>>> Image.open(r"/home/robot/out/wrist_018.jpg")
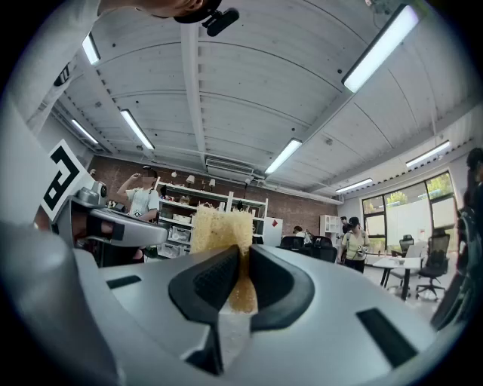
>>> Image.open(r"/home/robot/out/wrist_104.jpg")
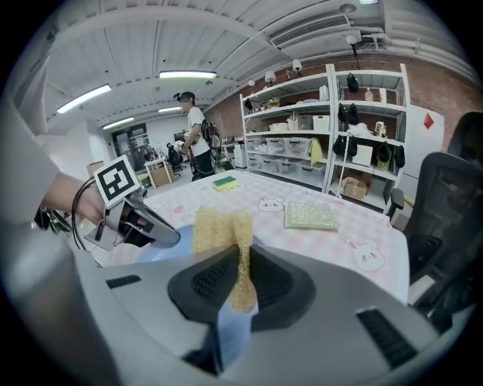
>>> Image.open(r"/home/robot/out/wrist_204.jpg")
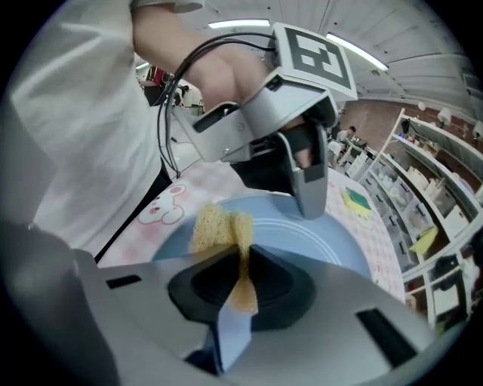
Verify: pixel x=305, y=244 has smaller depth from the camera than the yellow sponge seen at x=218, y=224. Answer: no
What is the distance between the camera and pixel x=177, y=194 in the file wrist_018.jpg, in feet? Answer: Close to 9.7 ft.
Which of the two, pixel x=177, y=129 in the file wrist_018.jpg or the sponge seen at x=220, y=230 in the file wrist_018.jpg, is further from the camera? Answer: It would be pixel x=177, y=129 in the file wrist_018.jpg.
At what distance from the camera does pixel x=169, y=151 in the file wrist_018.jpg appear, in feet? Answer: 9.4 ft from the camera.
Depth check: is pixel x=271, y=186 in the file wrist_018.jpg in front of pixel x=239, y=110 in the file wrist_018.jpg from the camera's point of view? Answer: no
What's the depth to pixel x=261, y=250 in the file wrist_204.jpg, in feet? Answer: Roughly 0.2 ft from the viewpoint.
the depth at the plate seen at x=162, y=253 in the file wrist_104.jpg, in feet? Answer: It's 0.6 ft away.
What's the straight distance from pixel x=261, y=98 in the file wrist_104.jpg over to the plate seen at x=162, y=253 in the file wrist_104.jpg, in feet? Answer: Looks like 9.6 ft.
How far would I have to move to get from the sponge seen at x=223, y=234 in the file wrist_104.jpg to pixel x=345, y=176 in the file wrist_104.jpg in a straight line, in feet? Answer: Somewhere around 7.1 ft.
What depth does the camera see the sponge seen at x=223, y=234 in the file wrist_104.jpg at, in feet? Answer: Maybe 0.3 ft.
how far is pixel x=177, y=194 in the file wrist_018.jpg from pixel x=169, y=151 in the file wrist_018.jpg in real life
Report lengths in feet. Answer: approx 4.3 ft
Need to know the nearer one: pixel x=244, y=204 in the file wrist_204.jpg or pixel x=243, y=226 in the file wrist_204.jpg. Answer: Pixel x=243, y=226 in the file wrist_204.jpg, I think.
